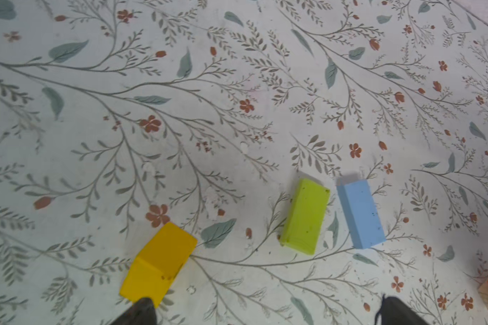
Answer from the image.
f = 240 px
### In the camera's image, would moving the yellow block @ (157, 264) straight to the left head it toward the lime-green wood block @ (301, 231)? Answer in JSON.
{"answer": "no"}

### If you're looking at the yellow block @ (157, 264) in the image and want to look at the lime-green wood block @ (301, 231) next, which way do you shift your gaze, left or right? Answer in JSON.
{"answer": "right"}

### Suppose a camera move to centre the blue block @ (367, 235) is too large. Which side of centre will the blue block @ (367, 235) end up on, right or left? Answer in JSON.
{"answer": "left"}

